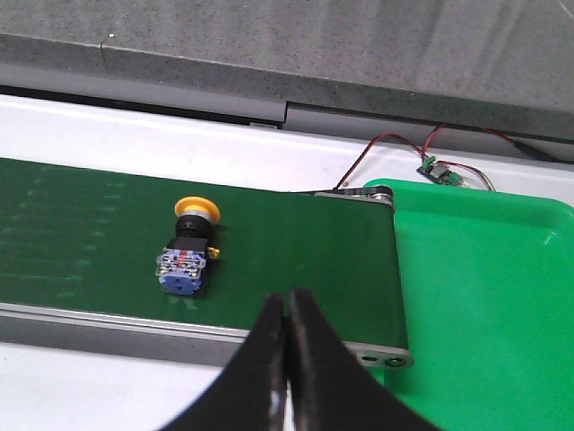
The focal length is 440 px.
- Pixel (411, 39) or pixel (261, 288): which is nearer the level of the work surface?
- Pixel (261, 288).
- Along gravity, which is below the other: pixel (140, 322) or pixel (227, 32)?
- Pixel (140, 322).
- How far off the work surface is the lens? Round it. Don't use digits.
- Thirty-seven centimetres.
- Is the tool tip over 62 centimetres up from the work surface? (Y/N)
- N.
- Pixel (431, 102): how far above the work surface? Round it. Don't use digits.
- Eight centimetres.
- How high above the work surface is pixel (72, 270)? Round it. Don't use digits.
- Seven centimetres.
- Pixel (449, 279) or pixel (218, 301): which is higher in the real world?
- Pixel (218, 301).
